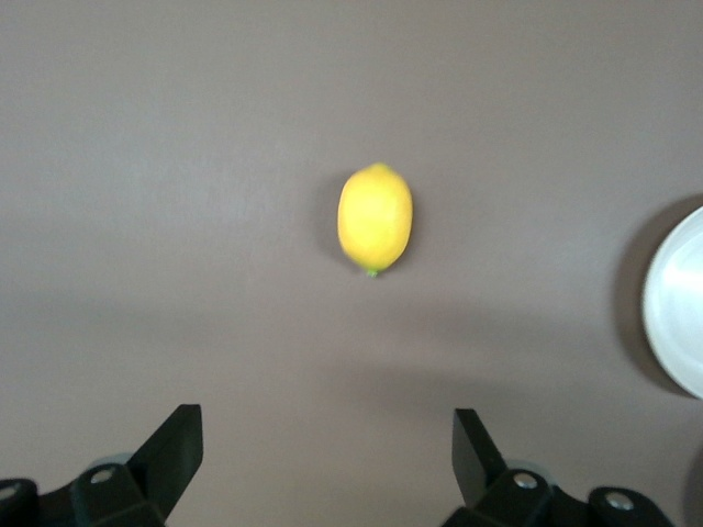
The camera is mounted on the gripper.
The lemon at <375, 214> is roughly 74 millimetres across.
